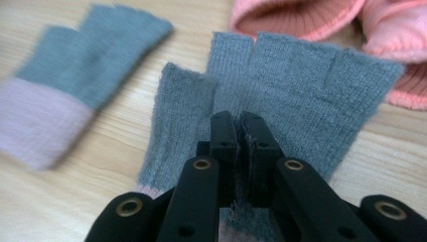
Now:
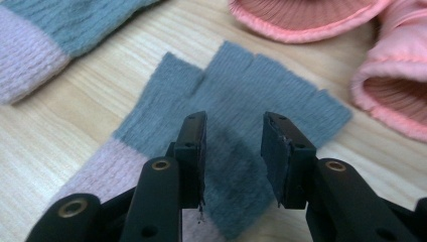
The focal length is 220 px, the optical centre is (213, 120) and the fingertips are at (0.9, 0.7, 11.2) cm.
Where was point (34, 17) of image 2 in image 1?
[53, 82]
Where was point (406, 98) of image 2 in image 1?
[403, 77]
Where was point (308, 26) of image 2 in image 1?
[301, 35]
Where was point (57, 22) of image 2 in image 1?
[77, 82]
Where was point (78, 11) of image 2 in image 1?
[92, 68]
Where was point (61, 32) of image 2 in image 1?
[84, 90]
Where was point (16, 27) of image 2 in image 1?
[40, 96]
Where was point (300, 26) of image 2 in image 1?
[295, 36]
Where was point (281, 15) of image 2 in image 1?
[276, 30]
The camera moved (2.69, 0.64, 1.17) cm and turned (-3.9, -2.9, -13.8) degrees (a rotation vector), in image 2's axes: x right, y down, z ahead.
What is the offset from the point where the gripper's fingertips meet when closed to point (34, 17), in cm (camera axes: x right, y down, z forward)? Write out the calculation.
Match in image 1: (53, 82)
Lens distortion: small
Without the rotation = (53, 82) rotated by (3.9, 2.9, 13.8) degrees = (81, 33)
Shift in x = 81 − 34 = 47 px
Pixels from centre = 81 − 213 = -132 px
Depth = (focal length × move right − pixels from centre × move ahead) / shift = (220 × 2.69 − (-132) × 1.17) / 47 = (591.8 − (-154.44)) / 47 = 746.24 / 47 = 15.9 cm
Right of the camera = (x − centre x) × depth / focal length = (34 − 213) × 15.9 / 220 = -12.9 cm
Down from the camera = (y − centre y) × depth / focal length = (17 − 120) × 15.9 / 220 = -7.4 cm
From the fingertips = (right, down, depth) − fingertips = (-12.9, -7.4, 15.9) − (0.9, 0.7, 11.2) = (-13.8, -8.1, 4.7) cm
Between the fingers? no
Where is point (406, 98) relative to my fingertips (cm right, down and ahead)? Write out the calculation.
Match in image 1: (403, 77)
Lens distortion: small
Without the rotation = (403, 77) rotated by (3.9, 2.9, 13.8) degrees = (432, 110)
Shift in x = 432 − 406 = 26 px
Pixels from centre = 432 − 213 = 219 px
Depth = (focal length × move right − pixels from centre × move ahead) / shift = (220 × 2.69 − 219 × 1.17) / 26 = (591.8 − 256.23) / 26 = 335.57 / 26 = 12.9 cm
Right of the camera ≈ 11.5 cm
Down from the camera ≈ -1.3 cm
From the fingertips = (right, down, depth) − fingertips = (11.5, -1.3, 12.9) − (0.9, 0.7, 11.2) = (10.6, -2.0, 1.7) cm
Between the fingers? no
